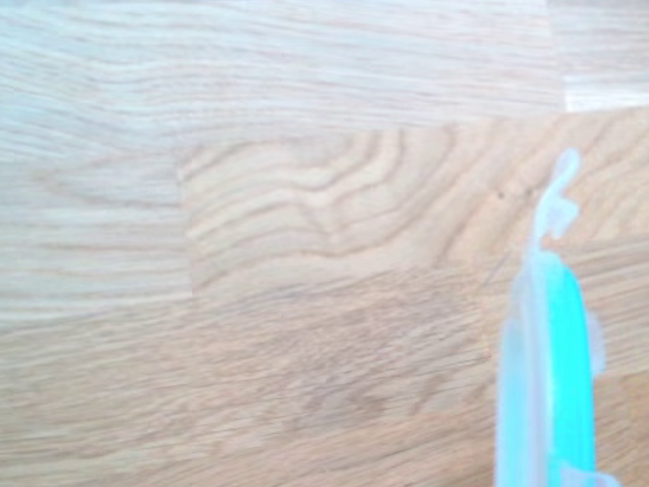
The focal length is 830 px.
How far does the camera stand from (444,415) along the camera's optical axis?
28.9 centimetres

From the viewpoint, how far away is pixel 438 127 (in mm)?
304

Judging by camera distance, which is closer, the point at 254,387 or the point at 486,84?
the point at 254,387

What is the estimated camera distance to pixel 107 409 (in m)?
0.268

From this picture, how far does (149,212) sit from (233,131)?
0.129ft

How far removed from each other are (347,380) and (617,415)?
102 millimetres

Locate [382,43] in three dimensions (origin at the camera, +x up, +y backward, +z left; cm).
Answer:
(7.3, -30.4, -2.1)

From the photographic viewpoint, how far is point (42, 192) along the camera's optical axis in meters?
0.272

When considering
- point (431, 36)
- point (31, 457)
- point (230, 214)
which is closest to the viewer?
point (31, 457)

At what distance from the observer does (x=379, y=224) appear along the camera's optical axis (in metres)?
0.294

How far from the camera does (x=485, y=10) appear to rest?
0.315 metres

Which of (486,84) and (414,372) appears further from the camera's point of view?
(486,84)

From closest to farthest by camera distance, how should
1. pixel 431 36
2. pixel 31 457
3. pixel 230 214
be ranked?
1. pixel 31 457
2. pixel 230 214
3. pixel 431 36

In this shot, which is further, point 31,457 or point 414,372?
point 414,372

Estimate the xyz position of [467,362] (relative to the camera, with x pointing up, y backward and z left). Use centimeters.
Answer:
(-4.2, -29.3, -5.0)

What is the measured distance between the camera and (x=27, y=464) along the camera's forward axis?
0.261 m

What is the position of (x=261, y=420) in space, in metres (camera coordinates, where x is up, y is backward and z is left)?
(-0.058, -0.276, 0.020)

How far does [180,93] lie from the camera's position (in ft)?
0.937

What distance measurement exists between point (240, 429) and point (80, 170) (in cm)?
9.8

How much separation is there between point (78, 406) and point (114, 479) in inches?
0.98

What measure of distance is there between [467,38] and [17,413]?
0.659 feet

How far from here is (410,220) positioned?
0.973ft

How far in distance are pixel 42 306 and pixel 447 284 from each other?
13.4 cm
